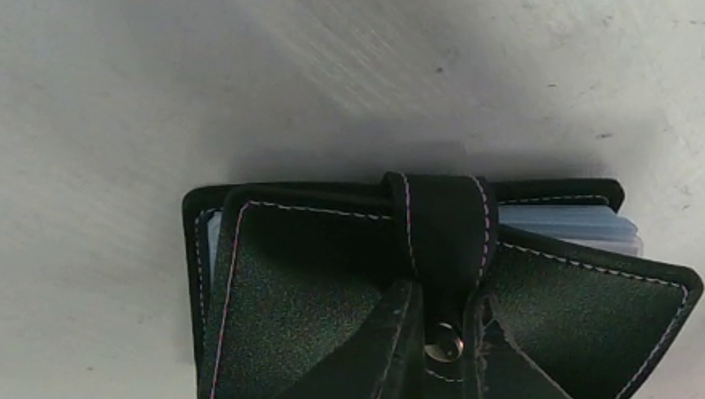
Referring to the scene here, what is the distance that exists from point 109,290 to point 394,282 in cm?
6.8

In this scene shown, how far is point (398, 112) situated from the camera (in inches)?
5.68

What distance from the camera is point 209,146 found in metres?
0.141

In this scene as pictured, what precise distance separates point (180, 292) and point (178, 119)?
0.179ft

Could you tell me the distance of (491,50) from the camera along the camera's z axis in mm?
137

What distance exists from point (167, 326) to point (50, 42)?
8.5 centimetres

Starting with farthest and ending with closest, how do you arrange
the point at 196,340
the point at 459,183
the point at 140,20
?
the point at 196,340, the point at 459,183, the point at 140,20

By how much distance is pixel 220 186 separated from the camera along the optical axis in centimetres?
14.9

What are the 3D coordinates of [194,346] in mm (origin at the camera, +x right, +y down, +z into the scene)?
(-38, 36, 179)

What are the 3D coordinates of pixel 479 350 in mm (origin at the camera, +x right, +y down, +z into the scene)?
(19, 22, 101)

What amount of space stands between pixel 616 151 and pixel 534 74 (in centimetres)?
4.2

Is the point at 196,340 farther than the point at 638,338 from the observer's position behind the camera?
Yes

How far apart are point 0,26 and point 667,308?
0.438 feet

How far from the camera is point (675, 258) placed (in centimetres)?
22.2

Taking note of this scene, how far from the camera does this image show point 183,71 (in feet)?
0.416

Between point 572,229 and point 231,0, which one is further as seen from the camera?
point 572,229

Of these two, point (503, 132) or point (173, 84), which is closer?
point (173, 84)

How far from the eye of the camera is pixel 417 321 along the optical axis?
0.120 meters

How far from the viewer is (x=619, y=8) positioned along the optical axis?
13.5 cm

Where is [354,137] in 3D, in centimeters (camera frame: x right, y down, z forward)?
(0.1, -1.3, 14.7)

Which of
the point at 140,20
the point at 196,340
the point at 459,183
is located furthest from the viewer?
the point at 196,340

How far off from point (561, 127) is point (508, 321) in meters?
0.047

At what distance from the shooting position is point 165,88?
12.9 cm
